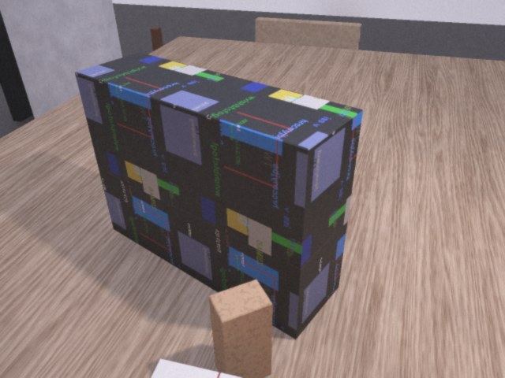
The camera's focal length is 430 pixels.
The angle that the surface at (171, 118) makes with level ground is 90°.
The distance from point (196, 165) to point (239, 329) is 127 millimetres.
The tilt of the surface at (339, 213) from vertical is 0°.
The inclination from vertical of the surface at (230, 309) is 90°.
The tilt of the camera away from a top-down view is 56°.
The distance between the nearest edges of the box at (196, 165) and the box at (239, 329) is 26 millimetres.
